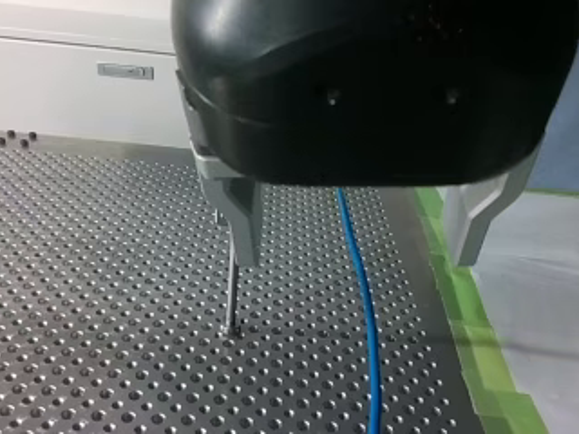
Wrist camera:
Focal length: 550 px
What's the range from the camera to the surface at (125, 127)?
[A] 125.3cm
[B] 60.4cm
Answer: A
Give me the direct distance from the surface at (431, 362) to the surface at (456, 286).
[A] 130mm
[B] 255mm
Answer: A
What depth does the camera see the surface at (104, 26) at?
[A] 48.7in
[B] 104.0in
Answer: A
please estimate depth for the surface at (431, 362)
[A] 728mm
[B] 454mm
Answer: B
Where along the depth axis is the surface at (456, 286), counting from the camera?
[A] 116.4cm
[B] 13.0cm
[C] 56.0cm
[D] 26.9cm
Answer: C
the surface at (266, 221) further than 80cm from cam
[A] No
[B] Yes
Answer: A
